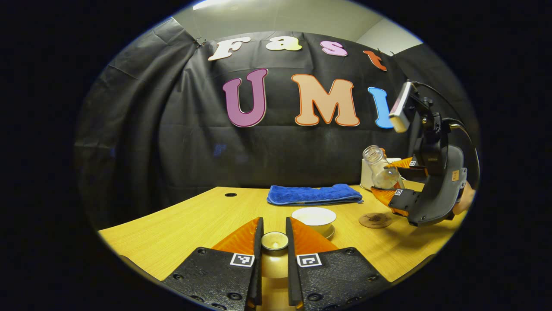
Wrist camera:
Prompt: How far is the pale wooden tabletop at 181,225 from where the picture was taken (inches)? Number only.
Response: 9.5

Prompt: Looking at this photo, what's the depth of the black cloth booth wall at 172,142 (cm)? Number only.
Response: 55.1

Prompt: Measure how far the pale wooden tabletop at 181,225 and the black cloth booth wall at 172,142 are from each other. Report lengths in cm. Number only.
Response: 50.9

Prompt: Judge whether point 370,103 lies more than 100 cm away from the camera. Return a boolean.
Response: false

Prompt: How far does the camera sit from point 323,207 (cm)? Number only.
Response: 39.6

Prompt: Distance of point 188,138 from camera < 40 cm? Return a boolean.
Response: false

